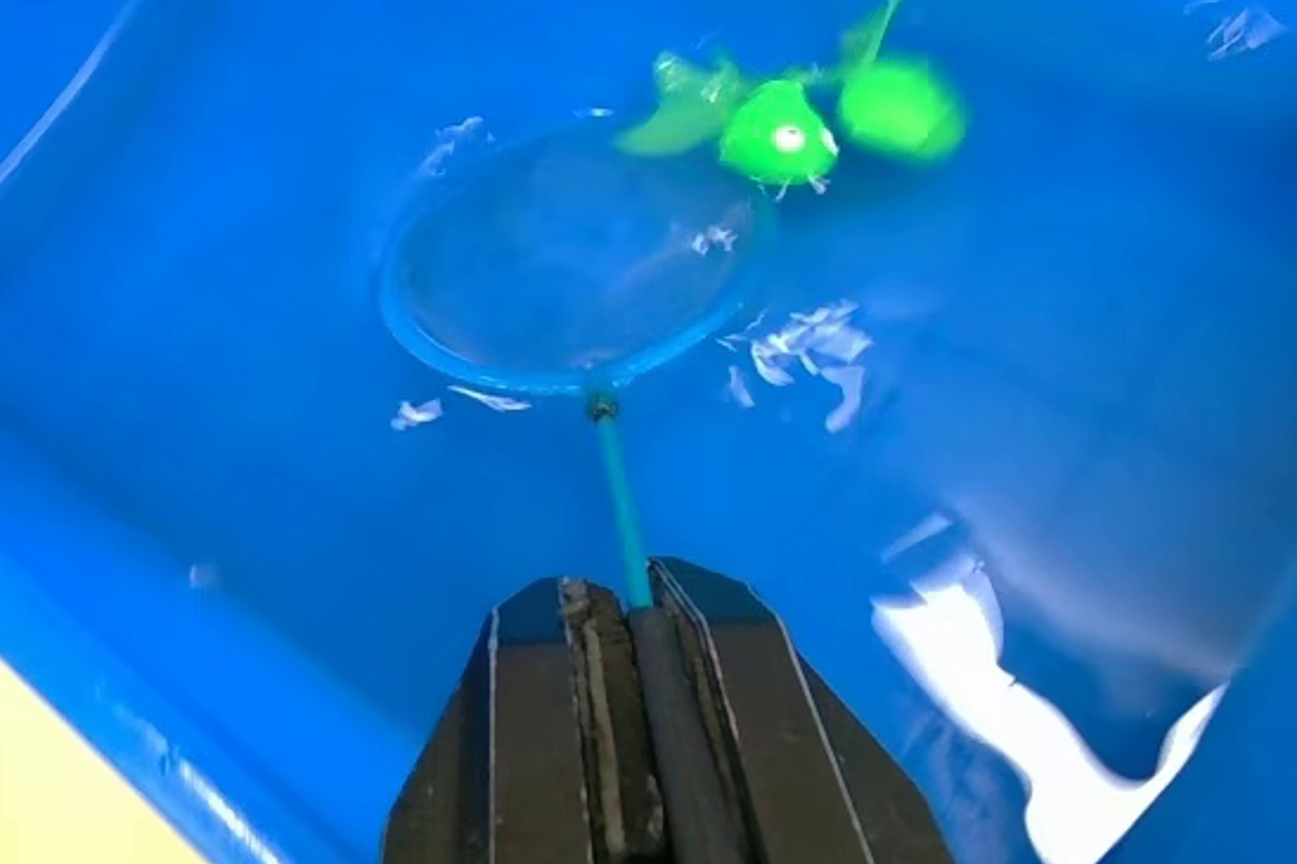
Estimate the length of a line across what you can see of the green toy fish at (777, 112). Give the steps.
Physical size: about 5.3 cm
Opposite edges: (640, 153), (931, 68)
Size in pixels = sqrt((931 - 640)^2 + (153 - 68)^2) = 303 px
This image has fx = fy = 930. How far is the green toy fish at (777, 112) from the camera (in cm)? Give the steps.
Distance = focal length * physical size / size in pixels = 930 * 5.3 / 303 = 16.3 cm
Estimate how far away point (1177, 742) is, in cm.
13.5
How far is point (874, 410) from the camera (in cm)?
16.0
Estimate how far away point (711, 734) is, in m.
0.066
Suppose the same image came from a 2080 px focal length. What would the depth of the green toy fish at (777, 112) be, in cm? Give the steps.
Distance = focal length * physical size / size in pixels = 2080 * 5.3 / 303 = 36.4 cm
